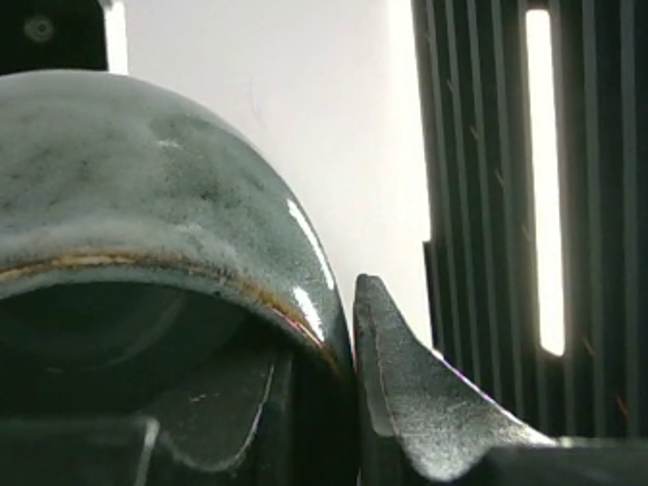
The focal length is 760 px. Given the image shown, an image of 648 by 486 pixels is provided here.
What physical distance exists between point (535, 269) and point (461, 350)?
2.740 feet

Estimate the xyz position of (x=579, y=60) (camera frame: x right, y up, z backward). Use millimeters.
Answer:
(802, 573, -2328)

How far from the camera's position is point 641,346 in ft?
7.448

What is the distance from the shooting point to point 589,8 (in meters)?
2.076

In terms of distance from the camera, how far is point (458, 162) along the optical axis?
9.844ft

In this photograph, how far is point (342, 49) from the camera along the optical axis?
2.871 feet

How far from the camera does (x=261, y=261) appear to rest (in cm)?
10.4

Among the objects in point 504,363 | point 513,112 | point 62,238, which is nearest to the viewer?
point 62,238

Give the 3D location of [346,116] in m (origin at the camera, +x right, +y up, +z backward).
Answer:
(0.026, 0.153, -0.899)

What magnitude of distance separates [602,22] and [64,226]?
2.271 meters

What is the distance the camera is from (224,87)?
0.835 metres

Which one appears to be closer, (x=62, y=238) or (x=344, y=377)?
(x=62, y=238)

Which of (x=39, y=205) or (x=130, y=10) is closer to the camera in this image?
(x=39, y=205)

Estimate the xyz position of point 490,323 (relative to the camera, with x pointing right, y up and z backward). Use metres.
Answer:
(0.672, -0.318, -3.067)

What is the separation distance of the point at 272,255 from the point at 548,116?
2.381 metres

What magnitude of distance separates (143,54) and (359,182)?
30.0 centimetres

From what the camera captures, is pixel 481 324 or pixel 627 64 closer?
pixel 627 64

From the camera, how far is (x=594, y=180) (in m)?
2.226

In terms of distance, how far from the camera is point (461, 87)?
282.0 cm

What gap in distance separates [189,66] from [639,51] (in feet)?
5.208

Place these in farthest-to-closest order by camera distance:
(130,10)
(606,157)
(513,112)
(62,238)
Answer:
(513,112) > (606,157) > (130,10) > (62,238)

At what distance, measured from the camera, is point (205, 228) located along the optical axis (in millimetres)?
99

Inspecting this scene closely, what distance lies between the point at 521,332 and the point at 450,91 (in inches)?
38.02
